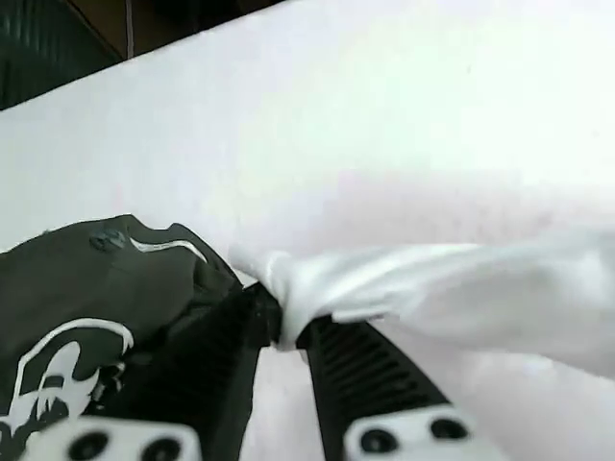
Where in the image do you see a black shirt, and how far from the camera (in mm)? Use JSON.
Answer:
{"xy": [87, 289], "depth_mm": 315}

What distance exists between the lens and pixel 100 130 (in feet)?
1.45

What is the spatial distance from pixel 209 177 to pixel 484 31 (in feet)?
0.91

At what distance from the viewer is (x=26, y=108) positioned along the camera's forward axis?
1.559 feet

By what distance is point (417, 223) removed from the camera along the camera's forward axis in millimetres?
337

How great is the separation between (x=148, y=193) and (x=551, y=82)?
357 mm

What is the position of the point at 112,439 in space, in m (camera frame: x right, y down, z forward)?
(-0.030, 0.034, 0.070)

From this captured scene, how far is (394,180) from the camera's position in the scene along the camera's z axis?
35.5cm

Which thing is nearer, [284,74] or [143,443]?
[143,443]

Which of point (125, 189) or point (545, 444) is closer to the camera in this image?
point (545, 444)

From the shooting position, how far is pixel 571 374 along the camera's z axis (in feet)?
0.93

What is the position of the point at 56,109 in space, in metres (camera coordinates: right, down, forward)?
(-0.255, -0.123, 0.464)

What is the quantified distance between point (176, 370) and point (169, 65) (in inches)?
16.57

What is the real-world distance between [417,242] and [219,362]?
26.1 centimetres

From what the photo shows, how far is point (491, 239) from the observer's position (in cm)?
32.4

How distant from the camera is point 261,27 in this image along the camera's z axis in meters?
0.44

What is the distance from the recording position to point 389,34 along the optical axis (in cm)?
40.8

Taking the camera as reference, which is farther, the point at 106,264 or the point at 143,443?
the point at 106,264
